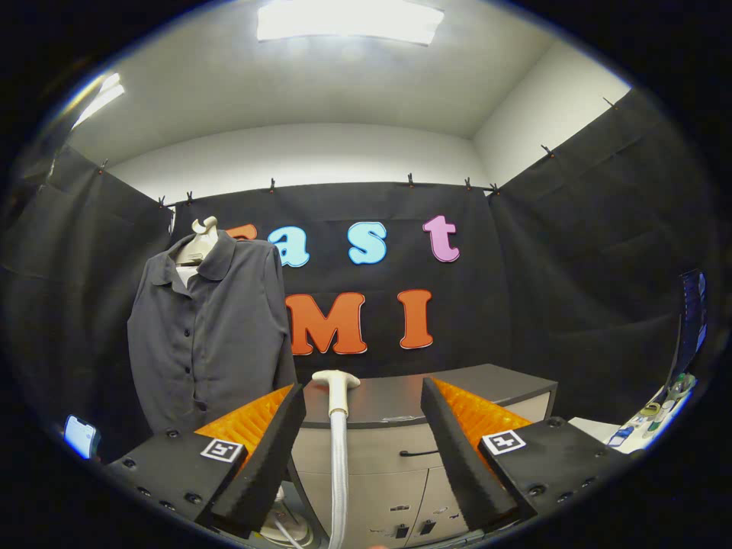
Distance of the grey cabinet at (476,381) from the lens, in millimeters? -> I'd say 542 millimeters.
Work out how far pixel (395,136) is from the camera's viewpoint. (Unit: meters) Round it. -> Roughly 2.46 meters.
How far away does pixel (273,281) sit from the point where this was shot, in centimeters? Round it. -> 55 centimeters, roughly.
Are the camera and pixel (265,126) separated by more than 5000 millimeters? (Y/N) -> N
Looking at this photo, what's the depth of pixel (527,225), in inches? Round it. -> Somewhere near 48 inches.
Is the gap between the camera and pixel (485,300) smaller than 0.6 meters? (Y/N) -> N
